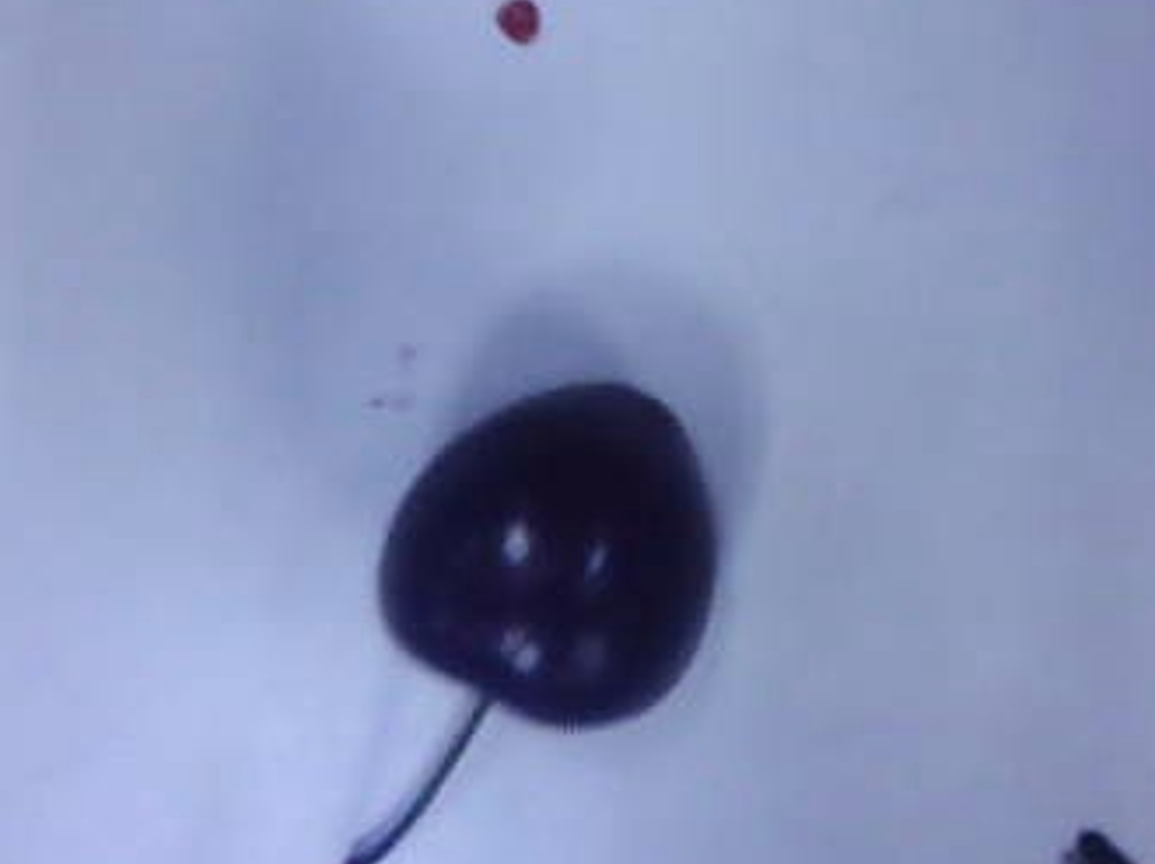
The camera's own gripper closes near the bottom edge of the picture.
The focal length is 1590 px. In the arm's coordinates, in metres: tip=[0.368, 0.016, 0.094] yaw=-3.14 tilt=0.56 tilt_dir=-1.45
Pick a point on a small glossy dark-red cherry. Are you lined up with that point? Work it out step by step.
Small glossy dark-red cherry: pixel (554, 554)
Going straight down, the gripper lands at: (543, 661)
Offset right in the image ≈ 0.001 m
Offset up in the image ≈ 0.009 m
Image right, in the arm's axes = (cos(yaw), sin(yaw)) = (cos(-3.14), sin(-3.14)) = (-1.000, -0.002)
Image up, in the arm's axes = (-sin(yaw), cos(yaw)) = (0.002, -1.000)
Move = offset right × image right + offset up × image up = 0.001 × (-1.000, -0.002) + 0.009 × (0.002, -1.000) = (-0.001, -0.009) m
Goal = tip + move = (0.368, 0.016) + (-0.001, -0.009) = (0.367, 0.007) m
Length of the move = √((-0.001)² + (-0.009)²) = 0.009 m
Lined up (within 0.02 m)? 0.009 < 0.02, so yes
